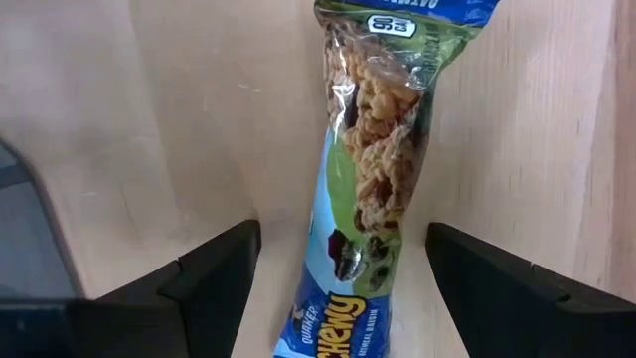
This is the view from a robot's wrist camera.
Report the depth value at the blue-green wrapper at (373, 189). Give it in cm.
Answer: 8.6 centimetres
What's the straight distance from the surface at (542, 62) over to the surface at (63, 129), in cm?
Answer: 15.2 centimetres
Depth to the surface at (63, 129), please. Give it in cm.
Answer: 10.2 centimetres
